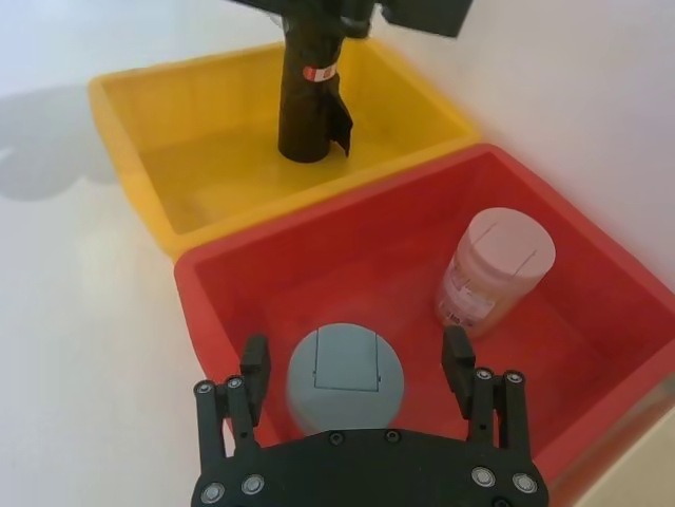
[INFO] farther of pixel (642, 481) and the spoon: no spoon in this image
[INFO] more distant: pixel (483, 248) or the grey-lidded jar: pixel (483, 248)
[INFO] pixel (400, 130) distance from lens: 37.8 centimeters
